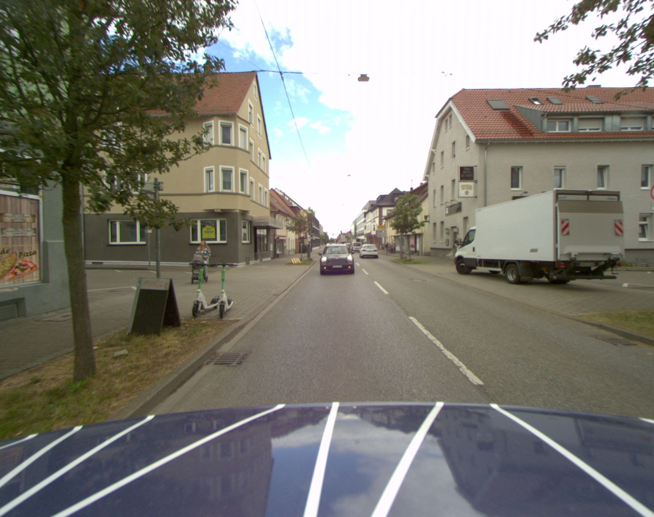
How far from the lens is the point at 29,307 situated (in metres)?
6.75

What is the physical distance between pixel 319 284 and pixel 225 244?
10099mm

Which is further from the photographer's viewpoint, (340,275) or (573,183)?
(573,183)

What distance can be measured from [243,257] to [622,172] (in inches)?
1000

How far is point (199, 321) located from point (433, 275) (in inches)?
480

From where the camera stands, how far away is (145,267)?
66.1ft

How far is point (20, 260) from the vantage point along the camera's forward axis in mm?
6686

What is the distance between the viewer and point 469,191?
64.7ft

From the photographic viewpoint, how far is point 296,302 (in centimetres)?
909

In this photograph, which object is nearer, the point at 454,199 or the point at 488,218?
the point at 488,218

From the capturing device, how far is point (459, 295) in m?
9.89

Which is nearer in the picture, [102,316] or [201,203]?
[102,316]

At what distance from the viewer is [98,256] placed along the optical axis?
20798mm

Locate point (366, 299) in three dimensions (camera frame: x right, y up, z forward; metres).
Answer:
(1.20, -1.23, 9.31)

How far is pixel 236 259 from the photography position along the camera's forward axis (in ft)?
67.1

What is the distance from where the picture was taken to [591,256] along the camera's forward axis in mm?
8652

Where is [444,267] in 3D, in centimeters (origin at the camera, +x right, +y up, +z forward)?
(776, -57, 2003)

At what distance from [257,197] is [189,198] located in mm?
5849

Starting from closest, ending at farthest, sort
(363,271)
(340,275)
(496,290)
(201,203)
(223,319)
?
(223,319)
(496,290)
(340,275)
(363,271)
(201,203)

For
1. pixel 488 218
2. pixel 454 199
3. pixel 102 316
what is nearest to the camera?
pixel 102 316

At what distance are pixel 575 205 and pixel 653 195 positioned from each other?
87.7 inches

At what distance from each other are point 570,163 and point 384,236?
122 ft

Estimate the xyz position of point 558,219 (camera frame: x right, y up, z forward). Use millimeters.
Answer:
(6794, 1128, 8762)
